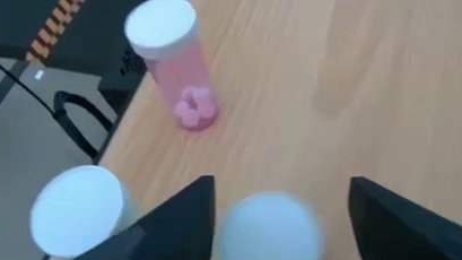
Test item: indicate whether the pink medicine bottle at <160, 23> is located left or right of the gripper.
left
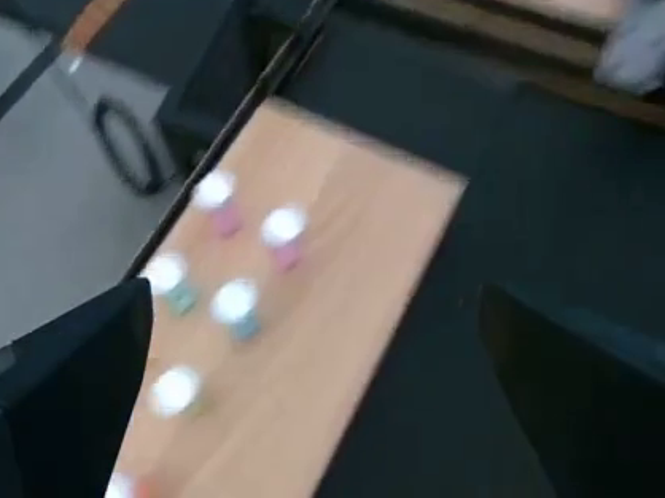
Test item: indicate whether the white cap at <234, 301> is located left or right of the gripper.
left
